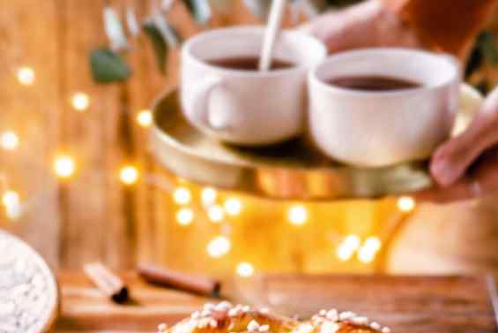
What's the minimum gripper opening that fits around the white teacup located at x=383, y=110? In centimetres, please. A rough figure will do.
10 cm.
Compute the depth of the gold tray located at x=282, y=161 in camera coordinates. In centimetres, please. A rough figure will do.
103 cm.
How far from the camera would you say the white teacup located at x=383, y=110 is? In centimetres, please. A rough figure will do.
100 cm.
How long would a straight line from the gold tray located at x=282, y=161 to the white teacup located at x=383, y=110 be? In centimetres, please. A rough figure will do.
8 cm.
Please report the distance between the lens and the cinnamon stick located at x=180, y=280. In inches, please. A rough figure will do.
43 in.
